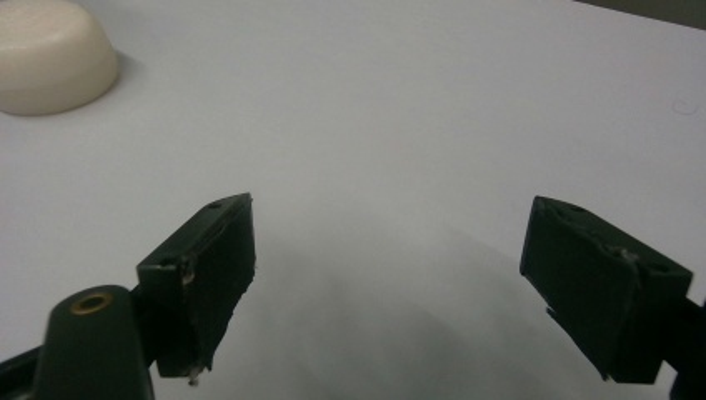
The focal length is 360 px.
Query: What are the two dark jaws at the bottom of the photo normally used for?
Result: They are used to grip and hold objects.
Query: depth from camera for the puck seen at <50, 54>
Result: 169mm
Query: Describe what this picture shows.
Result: Two dark, worn gripper jaws are held open over a plain white surface, with a rounded cream-coloured object partly visible in the top left corner.
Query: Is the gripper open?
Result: Yes, it is open.
